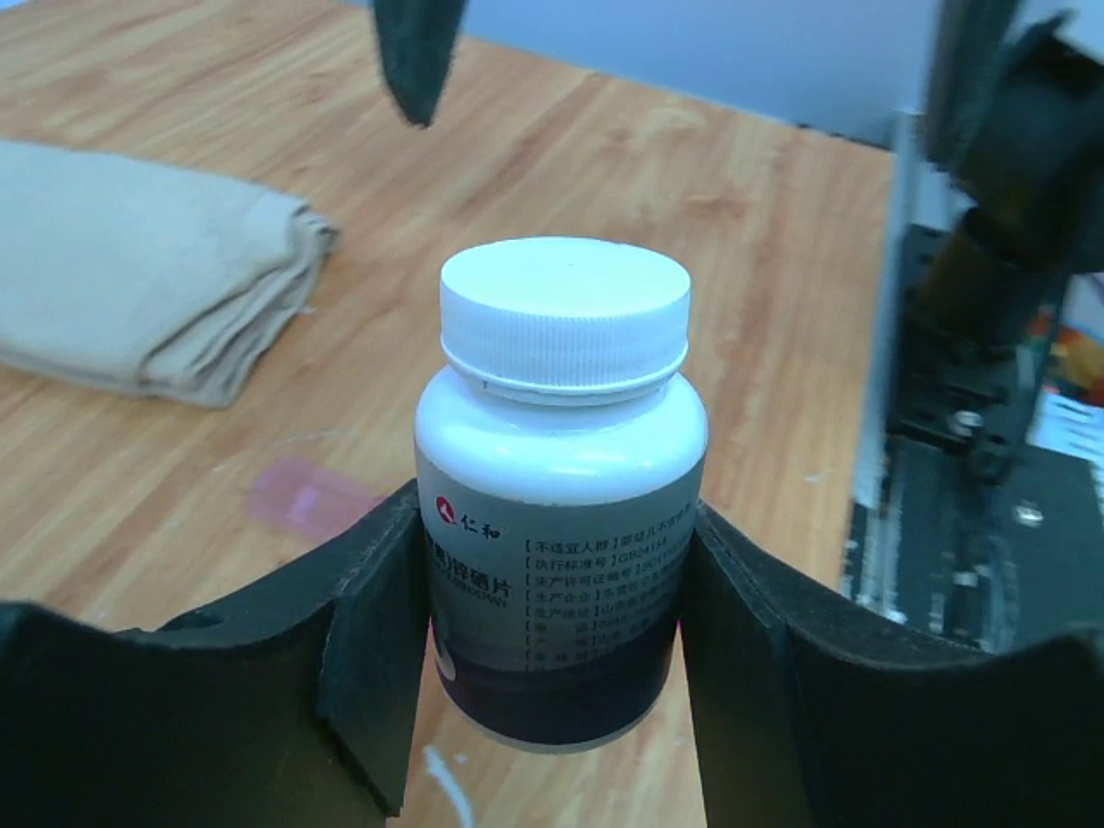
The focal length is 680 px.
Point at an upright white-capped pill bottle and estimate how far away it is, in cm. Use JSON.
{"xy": [561, 501], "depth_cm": 9.5}
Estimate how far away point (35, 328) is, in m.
0.286
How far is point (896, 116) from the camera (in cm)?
60.8
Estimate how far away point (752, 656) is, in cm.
8.7
